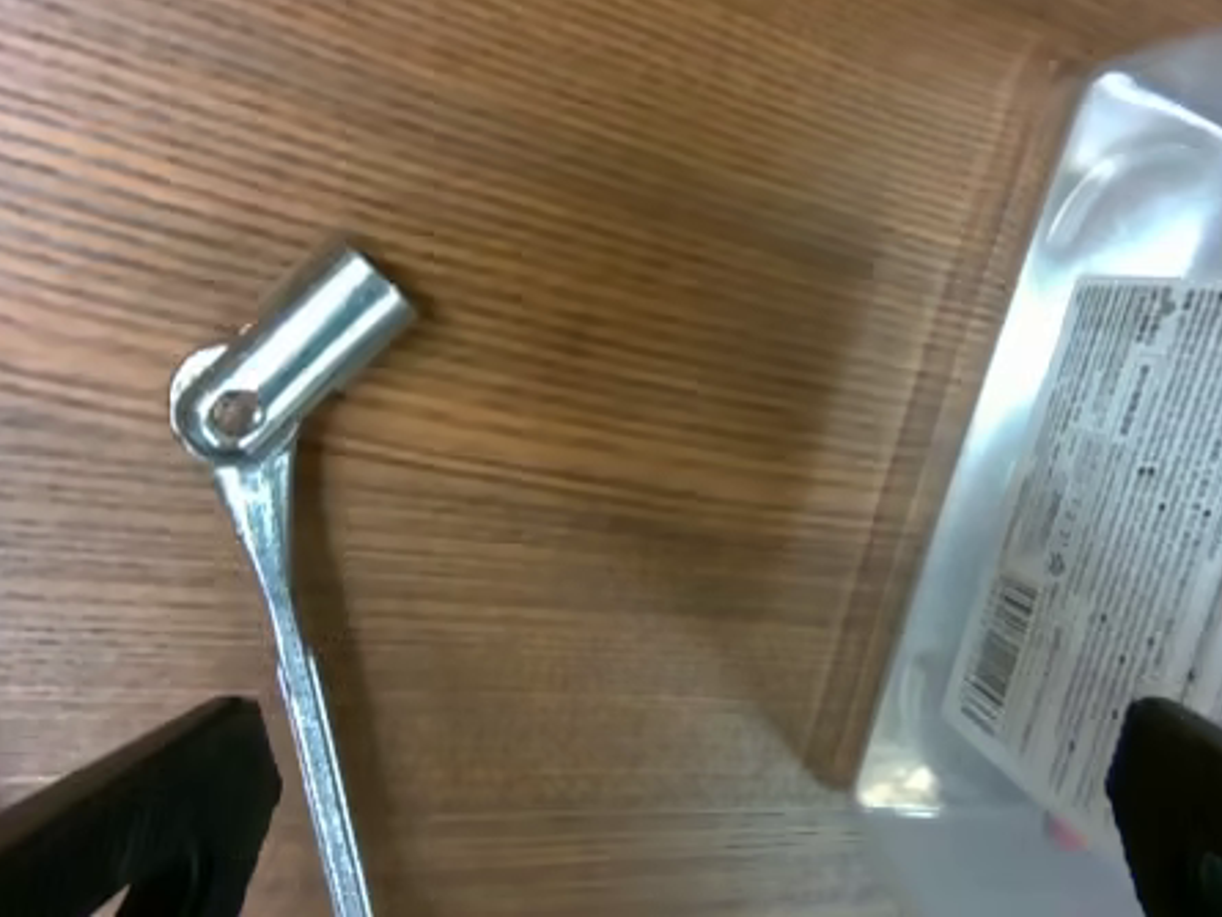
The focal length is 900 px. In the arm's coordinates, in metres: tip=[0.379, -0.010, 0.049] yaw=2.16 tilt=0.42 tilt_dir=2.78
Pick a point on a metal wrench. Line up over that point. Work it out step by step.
Metal wrench: at (270, 454)
Spot straight below the gripper: (566, 546)
Gap right in the picture ~ -0.044 m
Gap up in the picture ~ 0.023 m
Picture right, in the arm's axes = (cos(yaw), sin(yaw)) = (cos(2.16), sin(2.16)) = (-0.556, 0.831)
Picture up, in the arm's axes = (-sin(yaw), cos(yaw)) = (-0.831, -0.556)
Move = gap right * picture right + gap up * picture up = -0.044 * (-0.556, 0.831) + 0.023 * (-0.831, -0.556) = (0.005, -0.049) m
Goal = tip + move = (0.379, -0.010) + (0.005, -0.049) = (0.384, -0.059) m
Distance to move = sqrt(0.005**2 + (-0.049)**2) = 0.049 m
Already lined up (within 0.02 m)? 0.049 >= 0.02, so no
